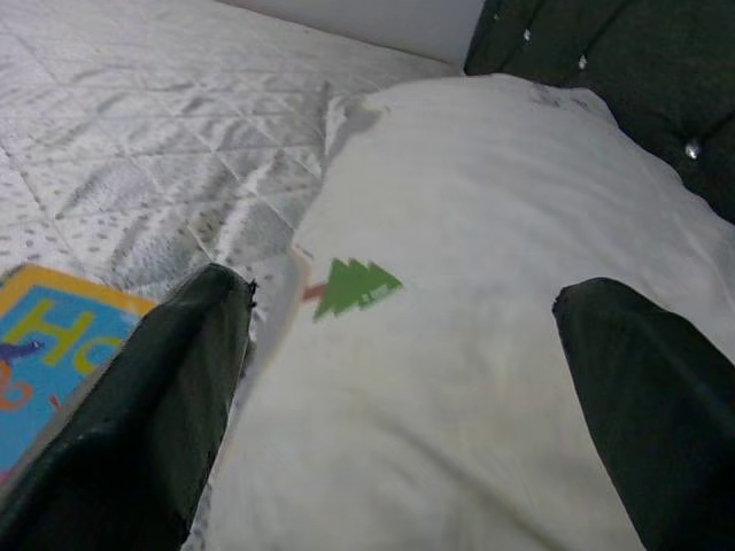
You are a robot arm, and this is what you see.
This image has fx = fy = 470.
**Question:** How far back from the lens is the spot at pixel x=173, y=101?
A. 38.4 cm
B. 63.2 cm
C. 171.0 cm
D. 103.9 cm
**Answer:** B

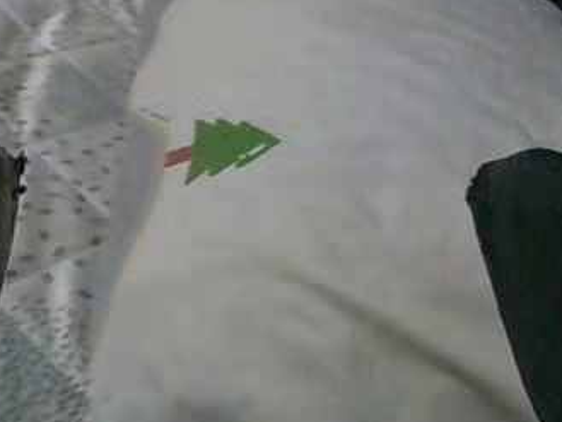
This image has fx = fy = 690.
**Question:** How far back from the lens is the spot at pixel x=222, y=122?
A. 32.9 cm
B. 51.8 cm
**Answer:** A

